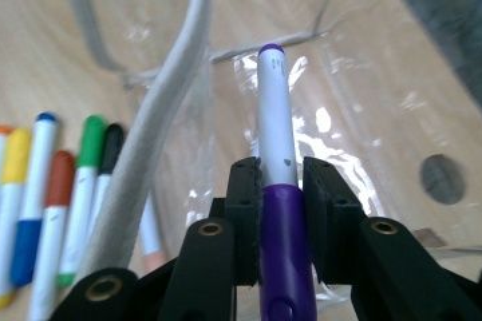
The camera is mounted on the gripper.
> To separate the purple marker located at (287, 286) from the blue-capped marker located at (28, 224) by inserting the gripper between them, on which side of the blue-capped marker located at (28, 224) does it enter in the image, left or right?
right
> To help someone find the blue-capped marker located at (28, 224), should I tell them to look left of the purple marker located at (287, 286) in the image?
yes
